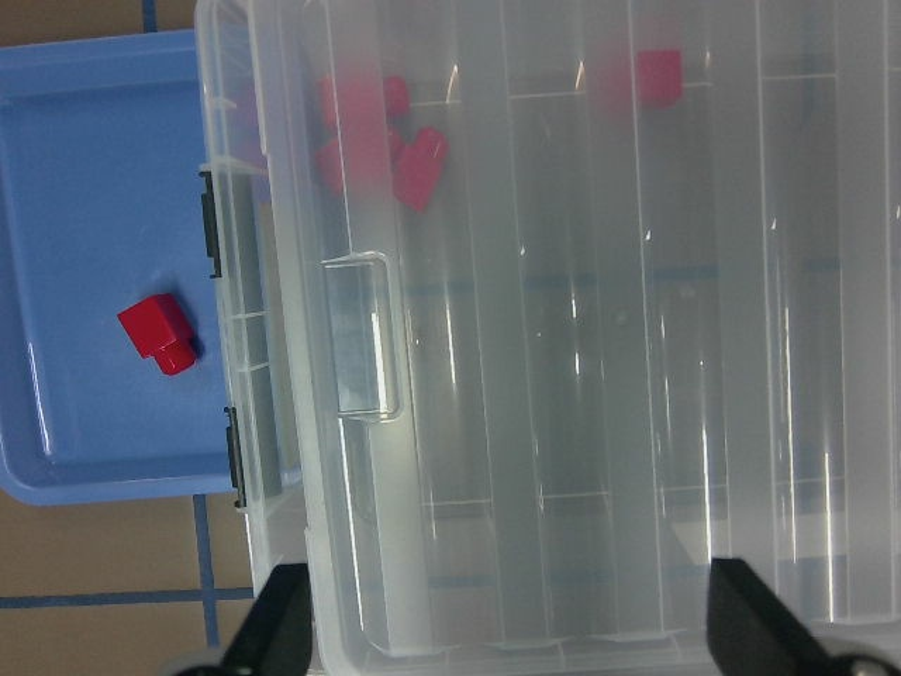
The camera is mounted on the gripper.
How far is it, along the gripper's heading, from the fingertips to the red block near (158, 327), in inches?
12.4
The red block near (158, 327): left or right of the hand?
left
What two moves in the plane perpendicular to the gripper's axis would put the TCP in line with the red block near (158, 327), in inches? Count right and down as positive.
(-9.0, -1.2)
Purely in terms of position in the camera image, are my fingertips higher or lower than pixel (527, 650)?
higher
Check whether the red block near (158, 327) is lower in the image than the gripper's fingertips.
no
